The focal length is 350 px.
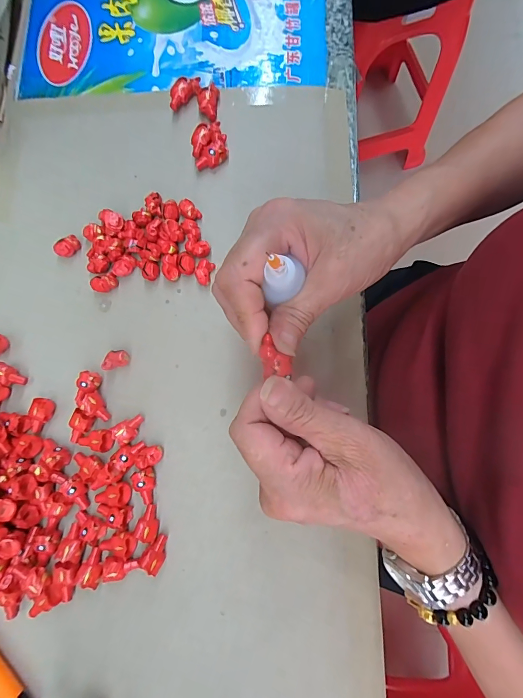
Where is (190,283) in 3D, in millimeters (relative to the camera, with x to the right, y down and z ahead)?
(-60, -55, 295)

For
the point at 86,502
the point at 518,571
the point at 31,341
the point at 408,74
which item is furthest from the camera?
the point at 408,74

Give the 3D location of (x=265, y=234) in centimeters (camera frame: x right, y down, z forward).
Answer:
(0.2, -5.7, 17.3)

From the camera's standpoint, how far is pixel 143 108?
12.89 inches

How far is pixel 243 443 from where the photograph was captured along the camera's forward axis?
0.588 feet

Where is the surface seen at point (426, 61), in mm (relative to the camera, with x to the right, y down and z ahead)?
(433, -755, 920)

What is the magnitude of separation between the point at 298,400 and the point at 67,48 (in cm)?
42.1

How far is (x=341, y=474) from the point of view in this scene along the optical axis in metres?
0.17

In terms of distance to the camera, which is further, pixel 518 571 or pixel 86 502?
pixel 86 502

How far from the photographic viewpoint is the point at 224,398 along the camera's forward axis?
28.1cm

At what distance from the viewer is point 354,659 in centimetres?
24.6

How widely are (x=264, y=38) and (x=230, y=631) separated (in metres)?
0.51

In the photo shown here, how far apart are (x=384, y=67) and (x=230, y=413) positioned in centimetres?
131.0

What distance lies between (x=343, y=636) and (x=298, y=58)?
489 mm

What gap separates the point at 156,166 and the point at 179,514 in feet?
0.97

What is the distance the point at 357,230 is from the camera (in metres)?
0.18

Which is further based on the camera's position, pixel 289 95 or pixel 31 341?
pixel 289 95

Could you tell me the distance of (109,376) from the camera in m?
0.29

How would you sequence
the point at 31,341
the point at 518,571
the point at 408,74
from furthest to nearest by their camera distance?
the point at 408,74
the point at 31,341
the point at 518,571

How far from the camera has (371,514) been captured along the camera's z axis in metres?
0.17

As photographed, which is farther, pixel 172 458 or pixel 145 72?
pixel 145 72

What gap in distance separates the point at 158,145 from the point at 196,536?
0.33 metres

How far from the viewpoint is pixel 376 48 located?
0.75 metres
